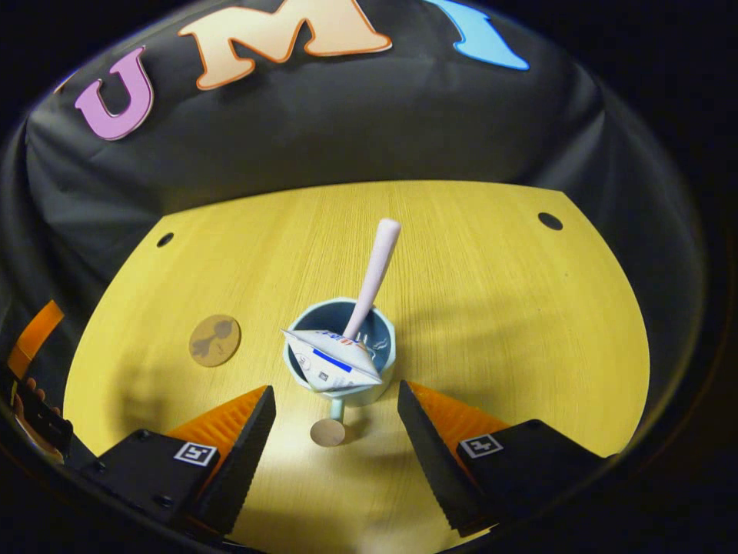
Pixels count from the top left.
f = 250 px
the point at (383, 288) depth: 0.300m
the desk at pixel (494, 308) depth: 0.269m
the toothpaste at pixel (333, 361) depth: 0.127m
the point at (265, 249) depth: 0.363m
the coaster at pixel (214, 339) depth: 0.257m
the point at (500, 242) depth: 0.339m
